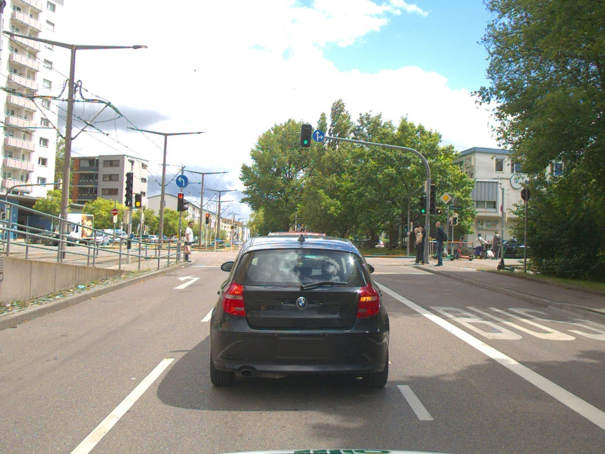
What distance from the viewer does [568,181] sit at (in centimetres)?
2168

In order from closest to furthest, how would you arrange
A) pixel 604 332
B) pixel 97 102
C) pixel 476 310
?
pixel 604 332 → pixel 476 310 → pixel 97 102

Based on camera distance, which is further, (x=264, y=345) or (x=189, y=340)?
(x=189, y=340)

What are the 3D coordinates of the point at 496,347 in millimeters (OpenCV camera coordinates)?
(2592, 1530, 8117)

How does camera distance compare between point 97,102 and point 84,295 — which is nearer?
point 84,295

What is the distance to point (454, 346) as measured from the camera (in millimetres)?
8066

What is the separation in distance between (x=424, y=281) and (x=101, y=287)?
9.74 metres

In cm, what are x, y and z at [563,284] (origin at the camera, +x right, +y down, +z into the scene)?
(727, 153, 1692)

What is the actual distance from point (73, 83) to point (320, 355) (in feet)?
88.1

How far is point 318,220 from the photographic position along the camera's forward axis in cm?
7439

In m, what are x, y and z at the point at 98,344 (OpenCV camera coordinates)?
(-2.63, 1.45, 7.92)

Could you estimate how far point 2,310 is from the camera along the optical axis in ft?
32.6

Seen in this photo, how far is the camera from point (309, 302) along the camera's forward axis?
528 cm

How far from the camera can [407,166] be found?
6758cm

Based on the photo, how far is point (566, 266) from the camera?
802 inches

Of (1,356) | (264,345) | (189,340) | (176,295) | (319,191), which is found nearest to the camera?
(264,345)

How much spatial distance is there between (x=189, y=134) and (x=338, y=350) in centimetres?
4952

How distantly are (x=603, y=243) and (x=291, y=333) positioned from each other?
21.6 meters

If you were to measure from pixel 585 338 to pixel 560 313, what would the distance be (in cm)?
300

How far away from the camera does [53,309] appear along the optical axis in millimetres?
10824

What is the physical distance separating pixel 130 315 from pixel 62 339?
2369 mm

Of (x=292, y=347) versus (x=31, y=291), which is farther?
(x=31, y=291)

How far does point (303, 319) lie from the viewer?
534 centimetres
